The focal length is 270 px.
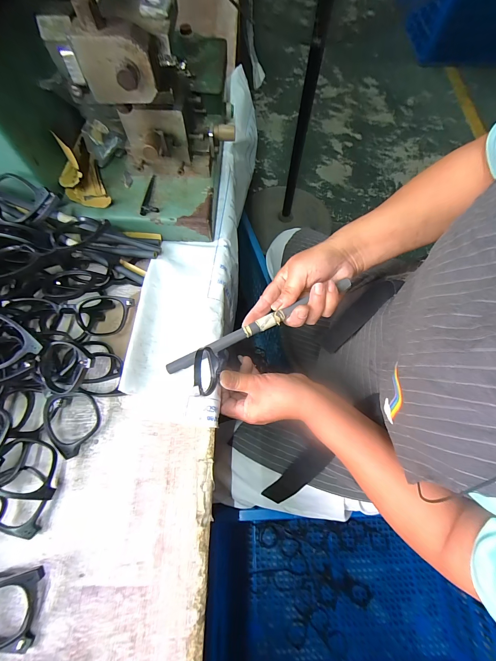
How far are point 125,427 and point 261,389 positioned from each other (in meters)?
0.150

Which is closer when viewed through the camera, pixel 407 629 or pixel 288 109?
pixel 407 629

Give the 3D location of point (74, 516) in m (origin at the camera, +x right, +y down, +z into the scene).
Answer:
(-0.165, 0.177, 0.258)

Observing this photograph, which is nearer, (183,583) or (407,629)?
(183,583)

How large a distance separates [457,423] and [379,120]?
7.103 ft

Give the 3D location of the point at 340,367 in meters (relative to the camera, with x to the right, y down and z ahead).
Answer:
(0.136, 0.055, 0.399)

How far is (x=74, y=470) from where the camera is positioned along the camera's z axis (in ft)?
0.895

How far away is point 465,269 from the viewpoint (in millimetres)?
197

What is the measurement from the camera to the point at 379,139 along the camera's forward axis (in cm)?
162.9

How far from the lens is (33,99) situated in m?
0.302

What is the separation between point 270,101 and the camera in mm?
1790

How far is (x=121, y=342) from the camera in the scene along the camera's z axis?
0.323 m

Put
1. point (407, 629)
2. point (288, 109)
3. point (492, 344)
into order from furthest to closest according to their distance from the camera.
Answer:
point (288, 109) > point (407, 629) > point (492, 344)

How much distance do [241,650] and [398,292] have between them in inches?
38.88

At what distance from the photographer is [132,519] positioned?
0.842ft

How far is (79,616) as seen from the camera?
0.231 meters

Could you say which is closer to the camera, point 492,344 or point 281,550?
point 492,344

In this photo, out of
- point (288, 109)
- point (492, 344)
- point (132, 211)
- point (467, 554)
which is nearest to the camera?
point (492, 344)

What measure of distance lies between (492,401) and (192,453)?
9.75 inches

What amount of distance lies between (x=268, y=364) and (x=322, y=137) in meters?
1.705

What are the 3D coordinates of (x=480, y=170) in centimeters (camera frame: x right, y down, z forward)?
(23.5, -16.2, 27.4)

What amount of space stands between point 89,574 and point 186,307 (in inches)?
10.63

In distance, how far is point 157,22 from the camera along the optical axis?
0.250 metres
